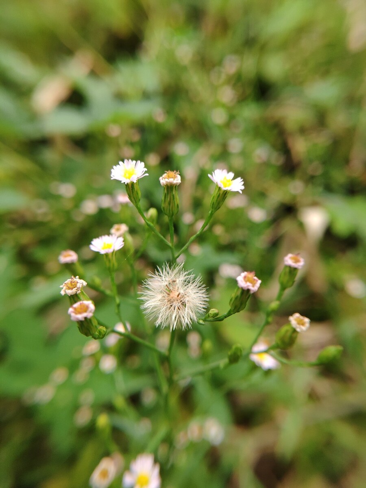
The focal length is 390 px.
**If I'm looking through this camera, how far away is the dandelion-like seed puff in inches? Leave out the unit.**
3.2

**What is the depth value of the thin stem at (140, 341) in inches? Leave out the unit.**
3.2

**Estimate how far from the lens point (170, 181) is. Measure in inches. Leave out the unit.**
3.2

**Range to point (168, 321) in inches? Leave out the unit.**
3.1

**Quick sanity check: point (237, 301) more than 4 inches out from the camera?**
no

**How far back from the lens is point (154, 287) in inches? Leave out the unit.**
3.3

